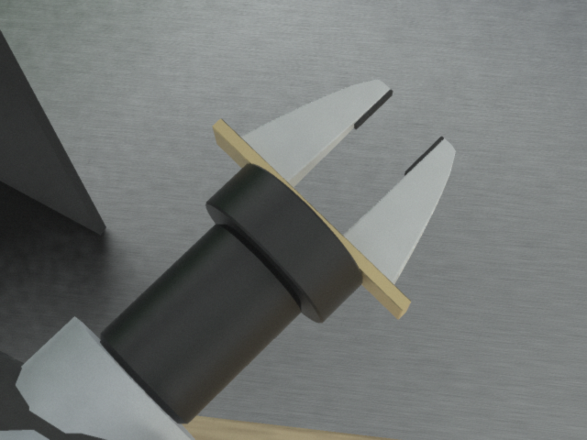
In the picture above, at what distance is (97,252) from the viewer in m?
1.540

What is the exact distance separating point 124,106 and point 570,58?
26.31 inches

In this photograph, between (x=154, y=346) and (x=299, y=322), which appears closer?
(x=154, y=346)

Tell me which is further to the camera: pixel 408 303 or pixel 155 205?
pixel 155 205

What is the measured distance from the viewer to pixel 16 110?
126.9cm

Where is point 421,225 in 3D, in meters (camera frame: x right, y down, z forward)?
(0.057, 0.003, 0.484)

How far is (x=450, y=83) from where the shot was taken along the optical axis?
1.617 m

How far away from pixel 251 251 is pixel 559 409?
1.030m

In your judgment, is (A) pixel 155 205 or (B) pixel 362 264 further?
(A) pixel 155 205

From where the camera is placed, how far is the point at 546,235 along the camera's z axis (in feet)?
4.928

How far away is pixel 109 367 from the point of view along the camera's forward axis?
0.437m

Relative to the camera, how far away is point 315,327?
4.818 feet

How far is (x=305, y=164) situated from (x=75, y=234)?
3.645 feet

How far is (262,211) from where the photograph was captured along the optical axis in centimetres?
45.5

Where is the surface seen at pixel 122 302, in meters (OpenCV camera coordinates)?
(-0.236, 0.114, 1.504)

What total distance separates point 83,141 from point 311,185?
0.348 meters

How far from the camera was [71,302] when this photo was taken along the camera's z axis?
151.0 centimetres

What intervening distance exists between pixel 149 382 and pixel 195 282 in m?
0.046

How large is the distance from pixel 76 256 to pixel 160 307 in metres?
1.111

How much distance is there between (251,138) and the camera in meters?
0.493

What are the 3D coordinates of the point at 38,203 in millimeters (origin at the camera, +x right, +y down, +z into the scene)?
(-368, -25, 1580)
